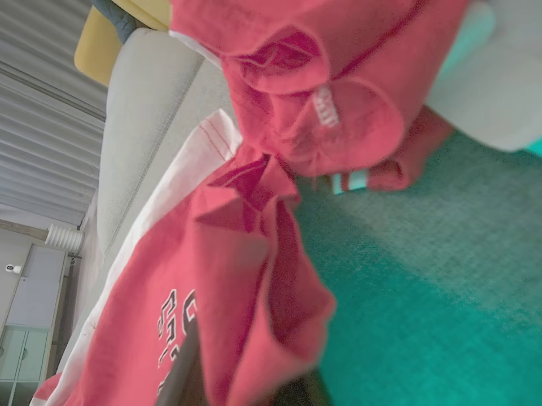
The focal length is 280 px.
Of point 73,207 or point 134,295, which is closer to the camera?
point 134,295

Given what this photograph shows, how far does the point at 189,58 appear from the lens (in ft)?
1.729

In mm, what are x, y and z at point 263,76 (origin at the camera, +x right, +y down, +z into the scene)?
(-3, -46, 105)

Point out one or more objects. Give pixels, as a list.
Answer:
- red cloth (221,271)

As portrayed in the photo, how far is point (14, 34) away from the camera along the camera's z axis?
2.582 metres

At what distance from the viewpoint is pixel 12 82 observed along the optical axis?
8.956 feet

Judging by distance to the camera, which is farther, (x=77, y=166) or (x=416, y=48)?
(x=77, y=166)

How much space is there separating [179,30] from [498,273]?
138mm

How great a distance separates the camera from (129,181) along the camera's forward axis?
56.6 centimetres

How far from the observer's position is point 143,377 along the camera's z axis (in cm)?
11.7

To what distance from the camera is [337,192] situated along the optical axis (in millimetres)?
113

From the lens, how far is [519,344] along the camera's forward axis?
2.71 inches

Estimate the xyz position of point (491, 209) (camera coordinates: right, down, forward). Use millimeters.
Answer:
(60, 2, 81)

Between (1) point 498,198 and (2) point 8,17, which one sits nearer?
(1) point 498,198

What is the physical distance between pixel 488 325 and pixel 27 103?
13.484 ft

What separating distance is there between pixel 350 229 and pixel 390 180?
0.022 m

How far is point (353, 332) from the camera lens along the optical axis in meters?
0.094

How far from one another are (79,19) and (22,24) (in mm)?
548
